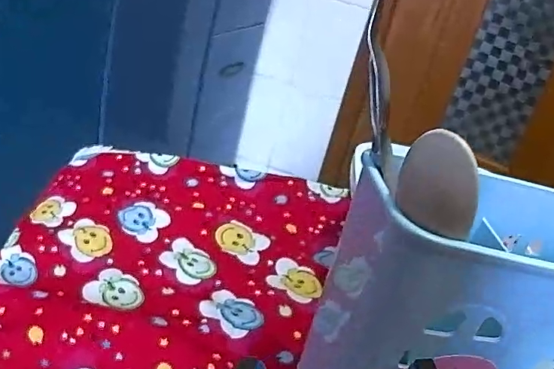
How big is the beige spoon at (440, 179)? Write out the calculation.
Physical size ≈ 2.9 cm
Edge pixels: (427, 229), (453, 133)
Size in pixels = sqrt((453 - 427)^2 + (229 - 133)^2) = 99 px
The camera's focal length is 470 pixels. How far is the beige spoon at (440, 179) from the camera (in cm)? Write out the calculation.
Distance = focal length * physical size / size in pixels = 470 * 2.9 / 99 = 13.8 cm
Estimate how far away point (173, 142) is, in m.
0.993
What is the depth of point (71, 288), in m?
0.251
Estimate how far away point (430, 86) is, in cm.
128.3
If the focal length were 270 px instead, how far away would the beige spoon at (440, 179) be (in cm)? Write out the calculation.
Distance = focal length * physical size / size in pixels = 270 * 2.9 / 99 = 7.9 cm
